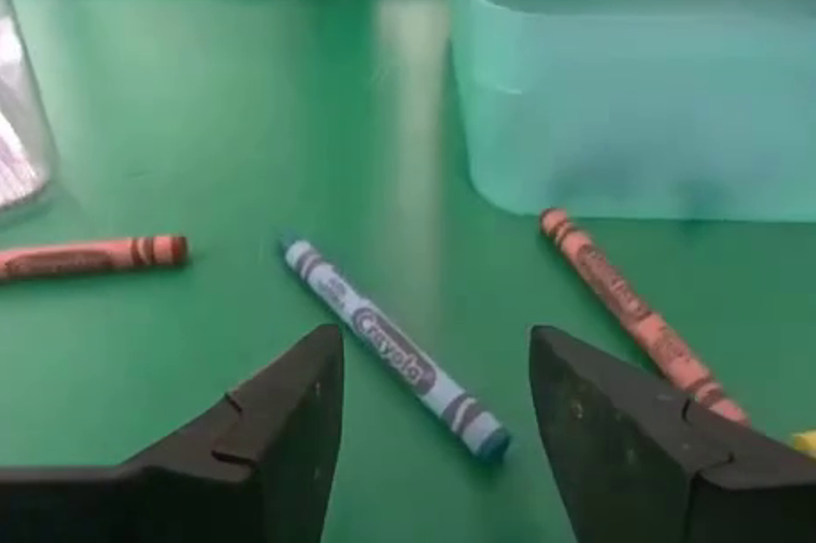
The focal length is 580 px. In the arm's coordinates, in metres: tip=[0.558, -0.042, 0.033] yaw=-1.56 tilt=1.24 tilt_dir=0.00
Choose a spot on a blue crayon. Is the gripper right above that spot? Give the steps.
Blue crayon: at (398, 348)
Going straight down, the gripper lands at: (430, 439)
Gap right in the image ~ -0.007 m
Gap up in the image ~ 0.021 m
Image right, in the arm's axes = (cos(yaw), sin(yaw)) = (cos(-1.56), sin(-1.56)) = (0.011, -1.000)
Image up, in the arm's axes = (-sin(yaw), cos(yaw)) = (1.000, 0.011)
Move = gap right * image right + gap up * image up = -0.007 * (0.011, -1.000) + 0.021 * (1.000, 0.011) = (0.021, 0.007) m
Target = tip + move = (0.558, -0.042) + (0.021, 0.007) = (0.579, -0.035) m
Distance to move = sqrt(0.021**2 + 0.007**2) = 0.022 m
Lined up (within 0.02 m)? 0.022 >= 0.02, so no
